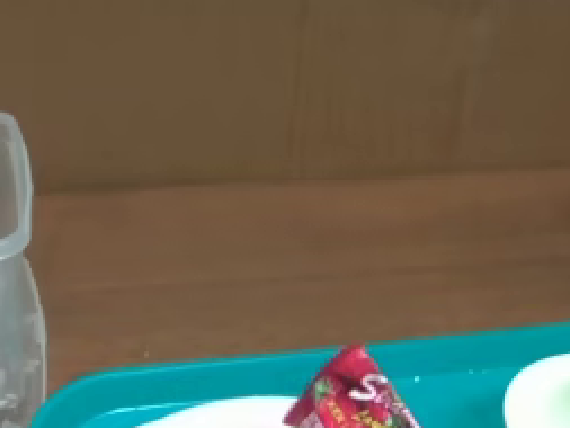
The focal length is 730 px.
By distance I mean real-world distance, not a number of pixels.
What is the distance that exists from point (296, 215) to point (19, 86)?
0.239 metres

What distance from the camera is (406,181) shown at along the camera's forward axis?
66.6 cm

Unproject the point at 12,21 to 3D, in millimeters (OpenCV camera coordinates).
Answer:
(-204, -145, 534)

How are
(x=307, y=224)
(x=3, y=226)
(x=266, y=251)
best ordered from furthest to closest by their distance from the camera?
(x=307, y=224)
(x=266, y=251)
(x=3, y=226)

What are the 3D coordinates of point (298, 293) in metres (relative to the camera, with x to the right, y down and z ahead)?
(0.007, 0.052, 0.481)

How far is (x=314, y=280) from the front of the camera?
0.498 meters

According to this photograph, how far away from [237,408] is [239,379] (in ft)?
0.082

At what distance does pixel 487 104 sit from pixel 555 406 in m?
0.380

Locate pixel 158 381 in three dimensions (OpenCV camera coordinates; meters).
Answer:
(-0.064, 0.085, 0.361)

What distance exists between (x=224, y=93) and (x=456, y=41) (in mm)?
193

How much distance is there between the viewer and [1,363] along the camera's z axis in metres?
0.338

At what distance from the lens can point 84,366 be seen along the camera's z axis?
38.7 cm

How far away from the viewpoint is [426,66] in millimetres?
644

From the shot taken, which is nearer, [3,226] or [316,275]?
[3,226]

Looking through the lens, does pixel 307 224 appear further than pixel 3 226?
Yes

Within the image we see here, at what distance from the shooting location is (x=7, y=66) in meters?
0.546

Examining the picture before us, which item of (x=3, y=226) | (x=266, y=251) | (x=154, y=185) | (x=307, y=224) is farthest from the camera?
(x=154, y=185)

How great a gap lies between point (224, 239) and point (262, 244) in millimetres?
28

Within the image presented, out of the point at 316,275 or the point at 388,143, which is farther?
the point at 388,143

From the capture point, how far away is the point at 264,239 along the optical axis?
1.798 ft

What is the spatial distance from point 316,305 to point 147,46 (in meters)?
0.247

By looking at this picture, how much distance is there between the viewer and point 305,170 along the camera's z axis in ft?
2.146

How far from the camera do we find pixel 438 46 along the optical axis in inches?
25.17
